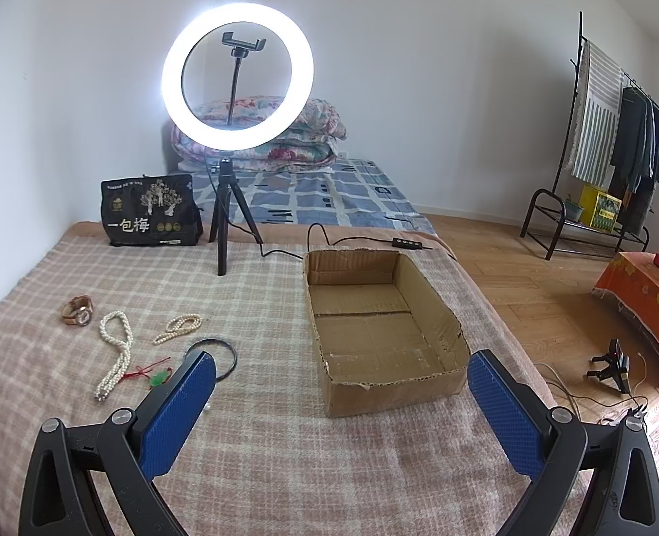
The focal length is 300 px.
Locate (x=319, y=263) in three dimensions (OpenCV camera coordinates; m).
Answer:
(-0.016, -0.007, 0.484)

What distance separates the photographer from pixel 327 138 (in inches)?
46.15

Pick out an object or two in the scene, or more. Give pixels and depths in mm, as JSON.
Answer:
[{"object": "empty cardboard box", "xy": [382, 327], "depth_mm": 422}, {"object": "clothes rack", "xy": [559, 222], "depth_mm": 1377}]

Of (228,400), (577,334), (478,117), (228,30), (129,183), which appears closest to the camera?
(228,400)

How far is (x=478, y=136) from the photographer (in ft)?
5.309

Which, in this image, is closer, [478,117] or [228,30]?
[228,30]

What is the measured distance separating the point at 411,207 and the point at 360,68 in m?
1.010

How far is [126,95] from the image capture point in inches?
28.10

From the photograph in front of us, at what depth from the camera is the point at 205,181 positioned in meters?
1.045

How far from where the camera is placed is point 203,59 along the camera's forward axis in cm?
124.1

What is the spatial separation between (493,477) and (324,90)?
5.755ft

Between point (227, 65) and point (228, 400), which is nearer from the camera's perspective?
point (228, 400)

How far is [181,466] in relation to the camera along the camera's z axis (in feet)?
0.718

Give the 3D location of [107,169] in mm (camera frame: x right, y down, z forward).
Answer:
(-707, -308, 720)

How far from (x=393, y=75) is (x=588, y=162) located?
137.5 cm

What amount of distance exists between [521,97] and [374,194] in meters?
1.442

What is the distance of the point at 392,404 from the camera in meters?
0.291

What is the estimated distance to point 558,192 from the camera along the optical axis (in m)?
1.635
